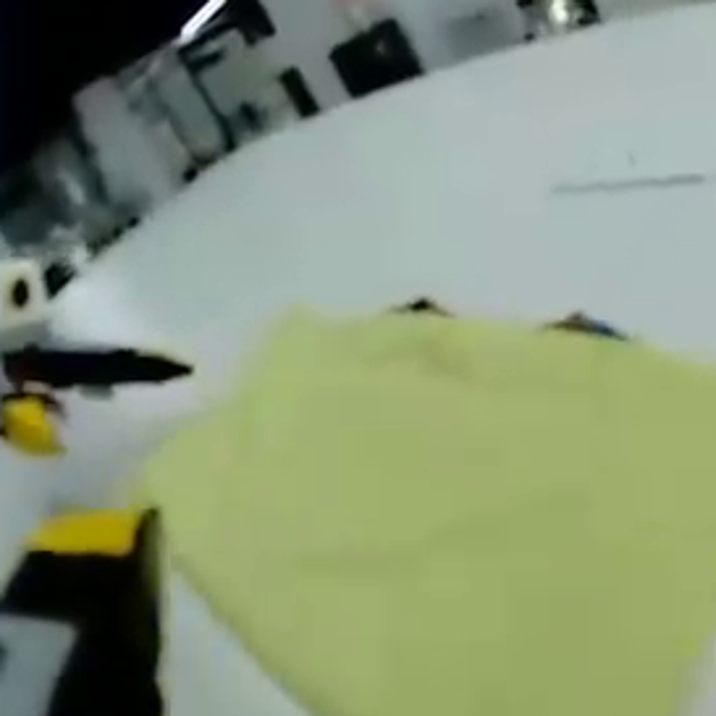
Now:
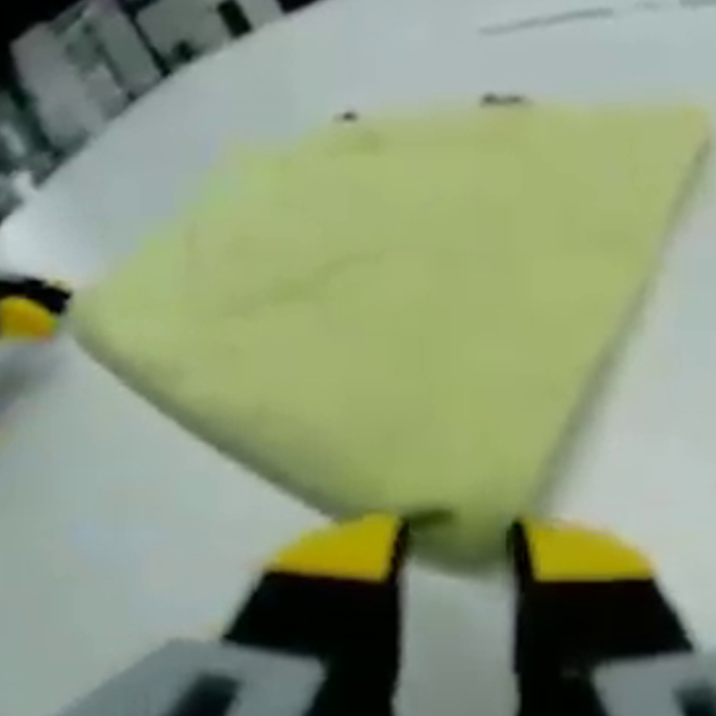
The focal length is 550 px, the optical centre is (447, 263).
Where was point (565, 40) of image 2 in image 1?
[647, 220]
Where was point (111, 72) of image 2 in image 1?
[174, 130]
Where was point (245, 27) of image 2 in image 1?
[308, 104]
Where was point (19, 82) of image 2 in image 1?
[82, 132]
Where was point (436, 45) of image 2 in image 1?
[507, 197]
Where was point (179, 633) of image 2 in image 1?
out of view
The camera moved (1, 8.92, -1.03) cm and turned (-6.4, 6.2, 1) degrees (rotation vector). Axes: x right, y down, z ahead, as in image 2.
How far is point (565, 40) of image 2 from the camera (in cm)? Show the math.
Same point in image 1: (647, 220)
Lens distortion: too large to triangulate
Depth ≈ 36.4 cm
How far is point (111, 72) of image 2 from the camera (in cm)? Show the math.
Same point in image 1: (174, 130)
Lens distortion: too large to triangulate
Depth ≈ 503.3 cm
